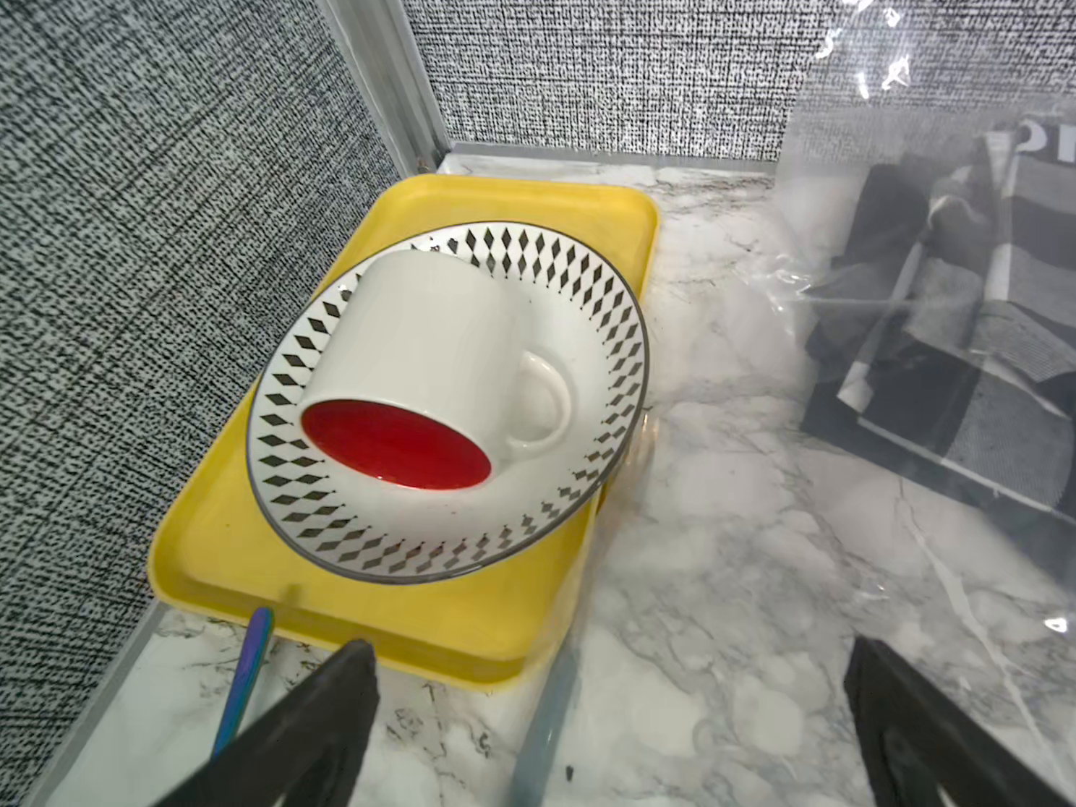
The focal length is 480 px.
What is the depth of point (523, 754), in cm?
19.5
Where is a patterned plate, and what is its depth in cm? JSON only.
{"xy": [379, 531], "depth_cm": 22.3}
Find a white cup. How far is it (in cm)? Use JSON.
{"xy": [427, 369], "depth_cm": 19.1}
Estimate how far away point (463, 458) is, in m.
0.226
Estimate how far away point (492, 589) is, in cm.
22.3
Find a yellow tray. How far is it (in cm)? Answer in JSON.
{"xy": [466, 630], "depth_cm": 21.6}
